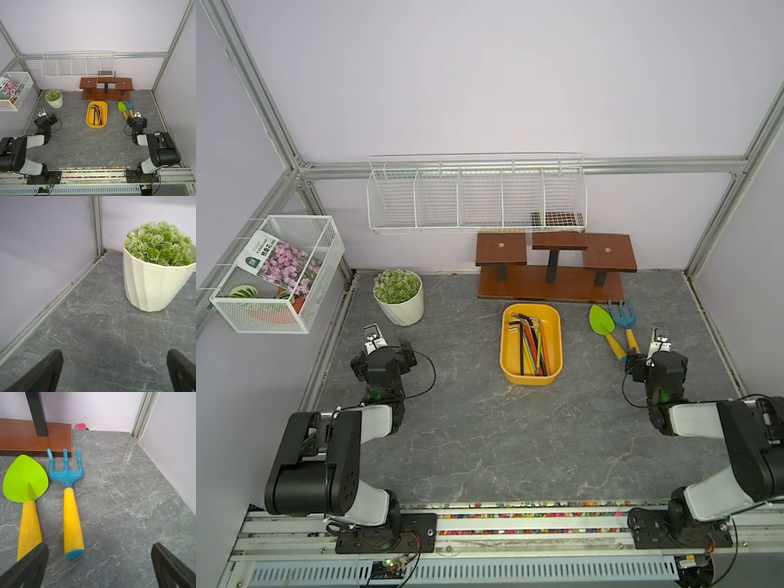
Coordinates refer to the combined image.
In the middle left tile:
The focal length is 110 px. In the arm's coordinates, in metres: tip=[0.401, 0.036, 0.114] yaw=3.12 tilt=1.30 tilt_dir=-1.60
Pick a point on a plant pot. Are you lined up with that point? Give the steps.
Plant pot: at (149, 284)
Going straight down, the gripper lands at: (111, 383)
Error right in the image ≈ 0.062 m
Error up in the image ≈ 0.107 m
Image right, in the arm's axes = (cos(yaw), sin(yaw)) = (cos(3.12), sin(3.12)) = (-1.000, 0.022)
Image up, in the arm's axes = (-sin(yaw), cos(yaw)) = (-0.022, -1.000)
Move = error right · image right + error up · image up = 0.062 · (-1.000, 0.022) + 0.107 · (-0.022, -1.000) = (-0.064, -0.106) m
New position = tip + move = (0.401, 0.036) + (-0.064, -0.106) = (0.337, -0.070) m
Length of the move = √((-0.064)² + (-0.106)²) = 0.124 m
Lined up (within 0.02 m)? 0.124 ≥ 0.02, so no
